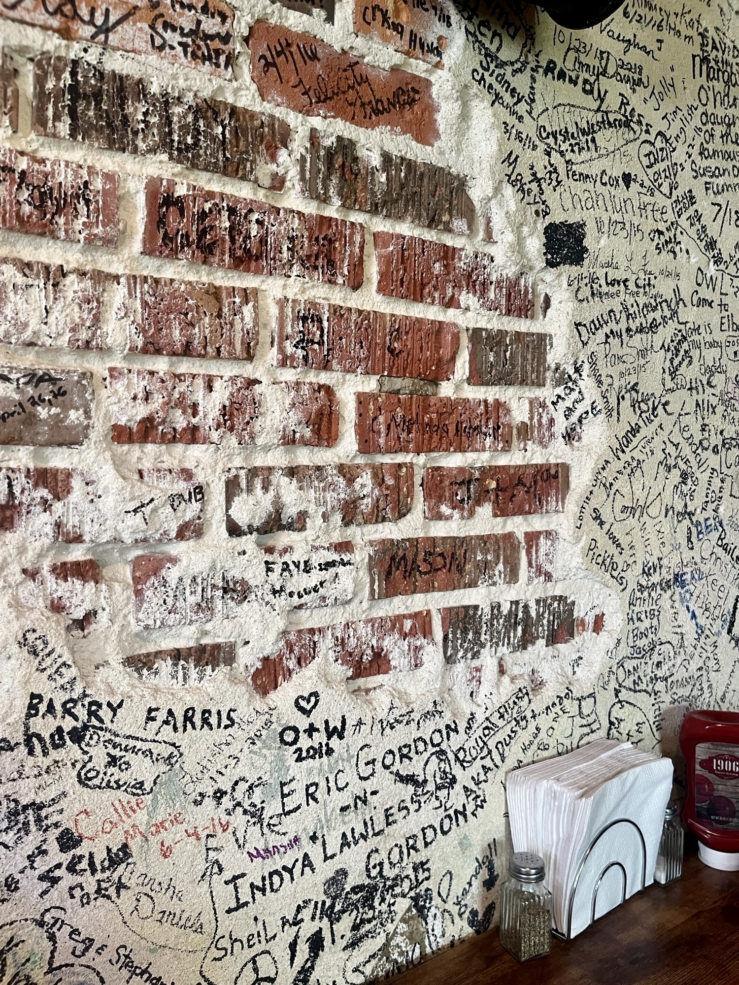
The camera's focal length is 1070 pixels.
physical length of the weathered brick located at <155, 121>	17.5 centimeters
the glass shaker with metal cap located at <525, 908> width (real)	4.1 centimeters
closest to lens, the glass shaker with metal cap located at <525, 908> or the weathered brick located at <155, 121>	the weathered brick
real length of the glass shaker with metal cap located at <525, 908>	8.8 centimeters
